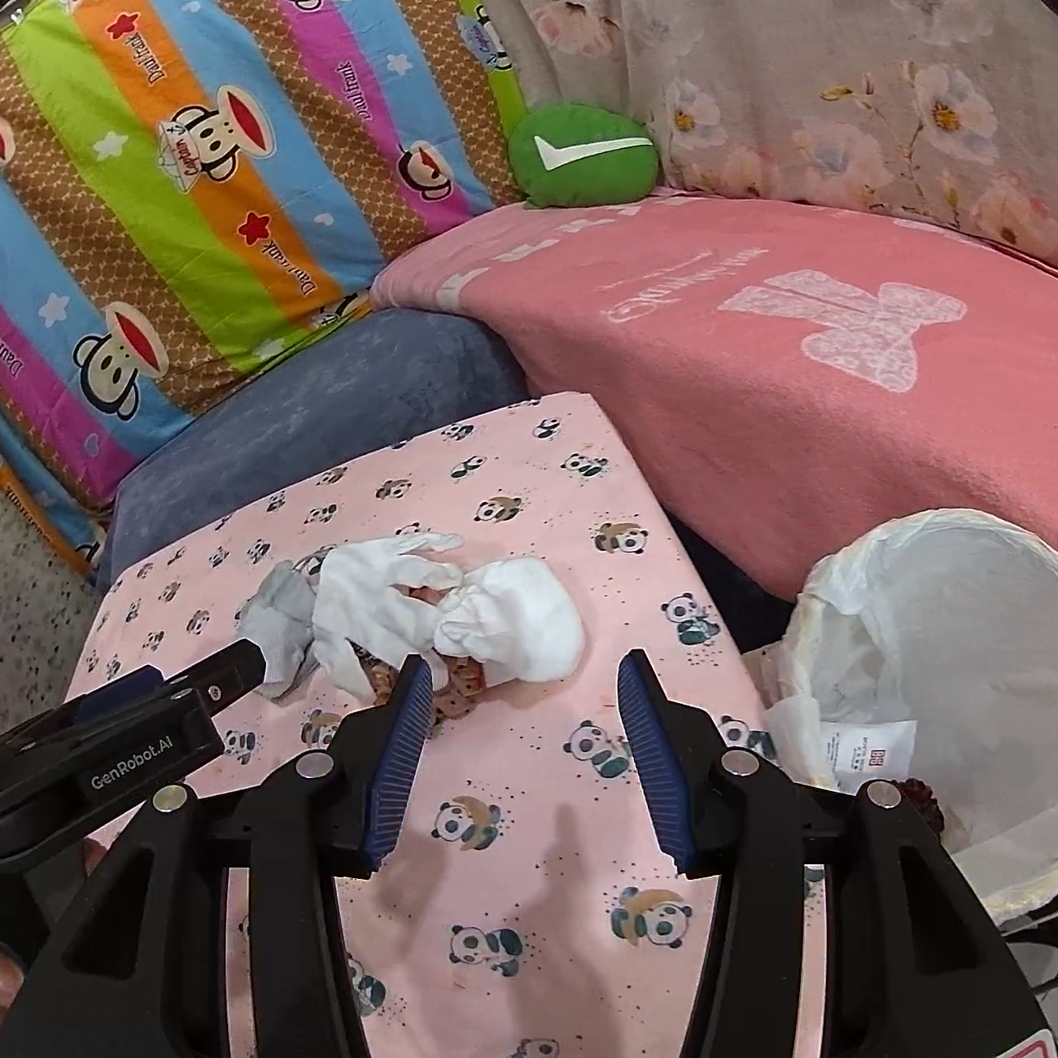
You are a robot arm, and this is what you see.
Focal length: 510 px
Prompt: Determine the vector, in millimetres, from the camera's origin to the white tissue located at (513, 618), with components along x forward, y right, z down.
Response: (253, -5, 36)

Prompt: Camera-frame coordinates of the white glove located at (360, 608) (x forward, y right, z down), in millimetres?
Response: (282, -95, 35)

